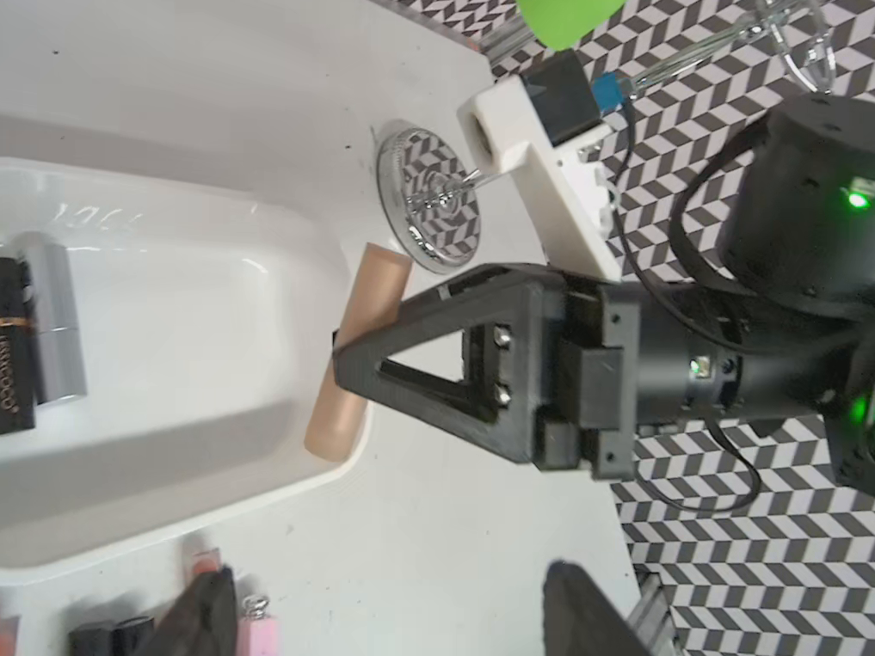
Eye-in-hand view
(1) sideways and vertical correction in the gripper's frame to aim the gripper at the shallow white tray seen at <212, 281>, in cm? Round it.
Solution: Left by 10 cm, down by 11 cm
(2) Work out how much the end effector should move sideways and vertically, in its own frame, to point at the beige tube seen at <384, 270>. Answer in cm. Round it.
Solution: Right by 1 cm, down by 2 cm
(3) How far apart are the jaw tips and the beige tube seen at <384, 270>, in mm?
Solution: 143 mm
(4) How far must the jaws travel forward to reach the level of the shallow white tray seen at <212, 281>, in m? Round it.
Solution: 0.29 m
